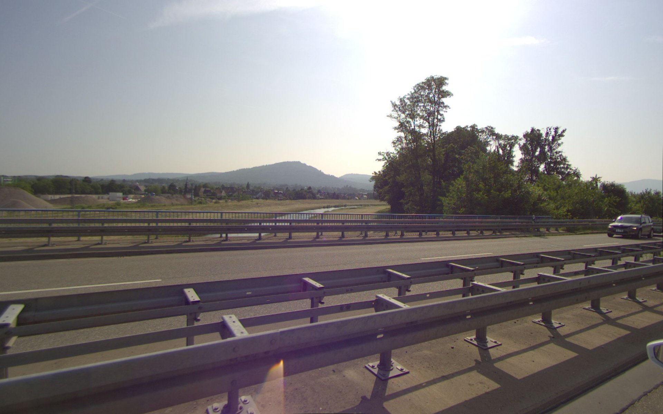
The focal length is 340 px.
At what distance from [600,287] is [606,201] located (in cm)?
4044

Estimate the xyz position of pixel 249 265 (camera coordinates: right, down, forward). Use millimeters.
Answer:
(-2270, 1447, 9146)

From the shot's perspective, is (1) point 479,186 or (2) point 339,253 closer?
(2) point 339,253

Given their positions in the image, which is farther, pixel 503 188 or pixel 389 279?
pixel 503 188

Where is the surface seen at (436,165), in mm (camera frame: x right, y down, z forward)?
(18661, -7801, 61833)

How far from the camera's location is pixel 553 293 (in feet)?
12.7

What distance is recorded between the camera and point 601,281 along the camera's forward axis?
178 inches

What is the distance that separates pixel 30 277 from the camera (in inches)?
280

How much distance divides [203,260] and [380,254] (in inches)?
225

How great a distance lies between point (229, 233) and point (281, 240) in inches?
90.3

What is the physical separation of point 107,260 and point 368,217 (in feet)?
35.4

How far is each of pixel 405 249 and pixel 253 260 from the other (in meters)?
6.14

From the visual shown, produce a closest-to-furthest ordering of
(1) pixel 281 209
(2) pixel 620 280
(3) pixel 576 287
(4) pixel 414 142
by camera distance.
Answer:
(3) pixel 576 287
(2) pixel 620 280
(1) pixel 281 209
(4) pixel 414 142

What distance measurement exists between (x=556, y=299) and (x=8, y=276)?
10074 millimetres

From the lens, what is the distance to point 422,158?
2540 inches

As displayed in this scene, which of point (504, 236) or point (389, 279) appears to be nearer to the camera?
point (389, 279)

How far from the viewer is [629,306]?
5174mm

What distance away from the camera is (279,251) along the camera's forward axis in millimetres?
11803

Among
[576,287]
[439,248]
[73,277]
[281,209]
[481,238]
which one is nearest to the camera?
[576,287]

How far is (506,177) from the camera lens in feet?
93.0

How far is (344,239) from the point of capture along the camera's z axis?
1503 centimetres

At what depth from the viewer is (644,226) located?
81.2 feet

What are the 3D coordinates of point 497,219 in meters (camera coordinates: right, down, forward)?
(10.72, 0.63, 22.28)
